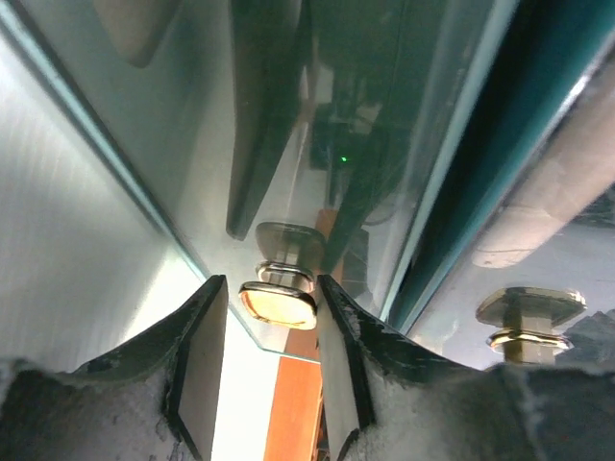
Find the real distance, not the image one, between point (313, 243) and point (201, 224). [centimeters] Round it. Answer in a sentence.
Point (313, 243) and point (201, 224) are 3 cm apart.
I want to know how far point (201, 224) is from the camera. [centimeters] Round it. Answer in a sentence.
Point (201, 224) sits 12 cm from the camera.
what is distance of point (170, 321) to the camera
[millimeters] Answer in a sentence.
The camera is separated from point (170, 321) by 96 mm.
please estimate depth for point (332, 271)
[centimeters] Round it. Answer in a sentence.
Along the camera's viewing axis, point (332, 271) is 13 cm out.
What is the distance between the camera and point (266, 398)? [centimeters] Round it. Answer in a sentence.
Point (266, 398) lies at roughly 40 cm from the camera.
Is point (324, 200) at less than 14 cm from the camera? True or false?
True.
